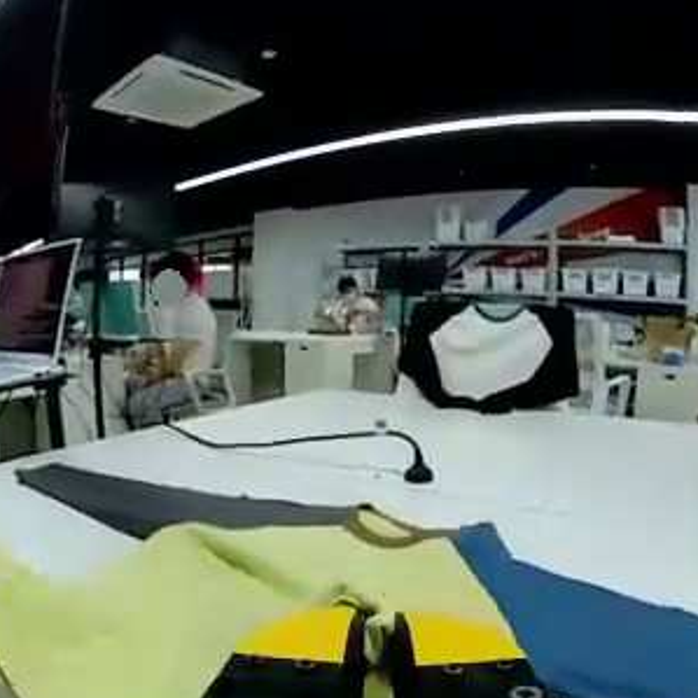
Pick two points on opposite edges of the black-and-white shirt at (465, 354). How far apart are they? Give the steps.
Real size ≈ 45.2 cm
Edges: (403, 351), (575, 362)
Size in the image = √((575 − 403)² + (362 − 351)²) = 172 px
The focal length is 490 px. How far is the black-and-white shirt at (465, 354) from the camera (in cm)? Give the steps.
Distance from the camera = focal length × real size / size in the image = 490 × 45.2 / 172 = 128.8 cm
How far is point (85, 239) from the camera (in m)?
1.818
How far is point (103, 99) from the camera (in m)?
2.599
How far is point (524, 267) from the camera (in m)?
5.102
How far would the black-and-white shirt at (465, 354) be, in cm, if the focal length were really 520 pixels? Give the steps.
Distance from the camera = focal length × real size / size in the image = 520 × 45.2 / 172 = 136.7 cm
